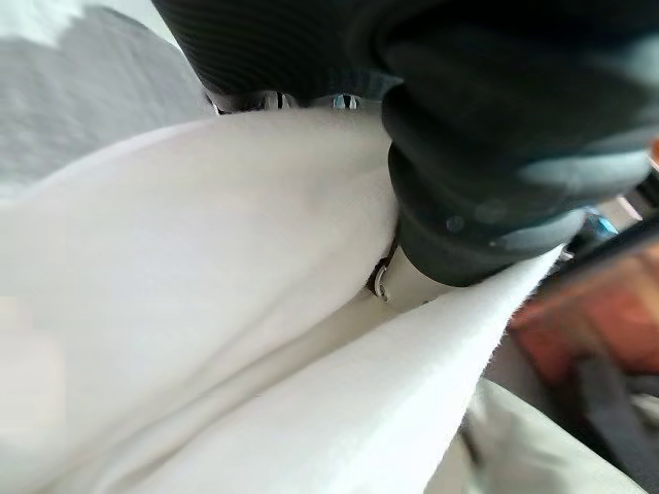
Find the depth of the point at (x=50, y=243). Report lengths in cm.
9.7
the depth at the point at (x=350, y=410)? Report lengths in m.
0.093
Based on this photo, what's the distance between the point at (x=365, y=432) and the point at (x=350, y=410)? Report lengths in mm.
7
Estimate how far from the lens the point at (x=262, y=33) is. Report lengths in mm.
69
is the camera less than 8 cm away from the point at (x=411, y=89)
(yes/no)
Yes.
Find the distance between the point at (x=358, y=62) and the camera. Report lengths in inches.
2.2
